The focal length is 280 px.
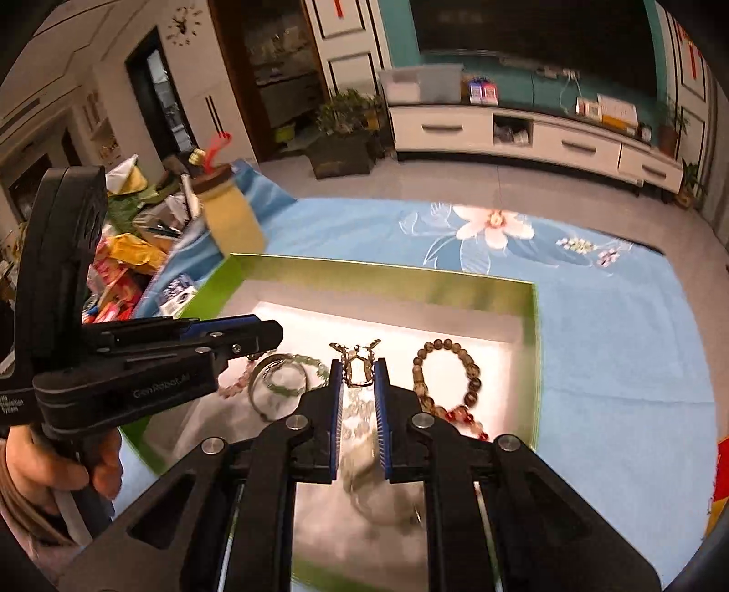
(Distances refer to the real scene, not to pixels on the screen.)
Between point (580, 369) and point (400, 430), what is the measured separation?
0.667 feet

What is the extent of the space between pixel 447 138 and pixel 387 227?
139.5 centimetres

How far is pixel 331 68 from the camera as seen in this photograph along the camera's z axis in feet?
4.876

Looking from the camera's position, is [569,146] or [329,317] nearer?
[329,317]

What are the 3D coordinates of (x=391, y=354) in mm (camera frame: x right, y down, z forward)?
(26, 49, 232)

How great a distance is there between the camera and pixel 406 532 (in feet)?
0.428

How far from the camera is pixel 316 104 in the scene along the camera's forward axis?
9.952ft

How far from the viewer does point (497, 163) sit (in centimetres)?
142.8

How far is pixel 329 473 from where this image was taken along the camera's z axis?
6.5cm

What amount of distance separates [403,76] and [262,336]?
5.459 feet

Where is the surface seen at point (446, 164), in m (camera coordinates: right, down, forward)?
(0.531, -0.813, 1.540)

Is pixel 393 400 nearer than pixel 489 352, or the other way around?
pixel 393 400

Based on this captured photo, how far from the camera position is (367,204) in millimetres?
412

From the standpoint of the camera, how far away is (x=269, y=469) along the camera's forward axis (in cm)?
5.8

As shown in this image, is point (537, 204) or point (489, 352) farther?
point (537, 204)

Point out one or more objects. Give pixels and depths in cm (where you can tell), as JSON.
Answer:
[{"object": "gold clasp-like ornament", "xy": [356, 362]}, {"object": "metal bangle", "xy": [279, 385]}, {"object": "box", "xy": [387, 273], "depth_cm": 20.6}]

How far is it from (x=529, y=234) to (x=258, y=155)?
8.652 ft

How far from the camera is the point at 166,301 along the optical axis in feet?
1.001
